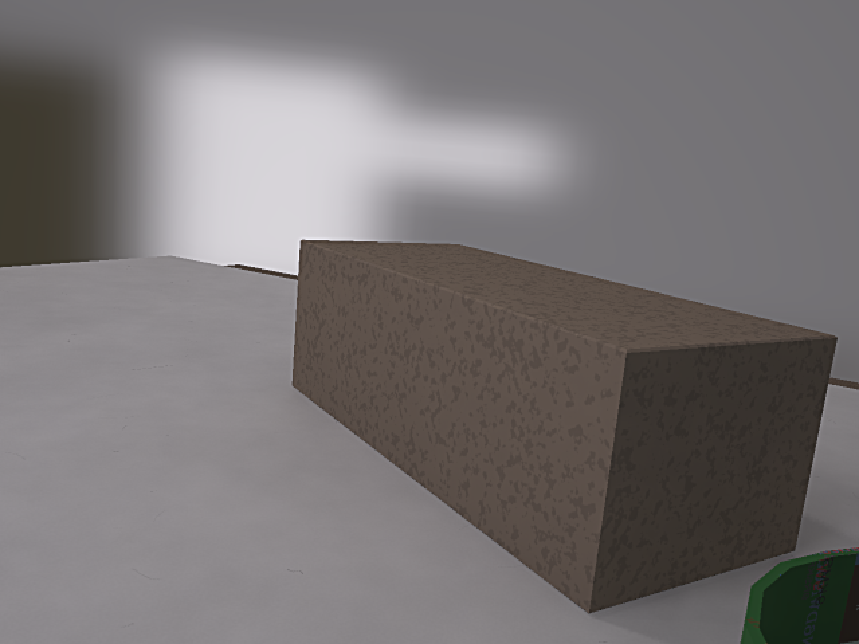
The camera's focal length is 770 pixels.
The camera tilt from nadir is 78 deg.
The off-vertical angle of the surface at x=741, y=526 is 0 deg.
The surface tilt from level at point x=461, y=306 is 90 deg.
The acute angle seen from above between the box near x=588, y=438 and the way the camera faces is 32 deg.
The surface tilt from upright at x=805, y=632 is 0 deg.
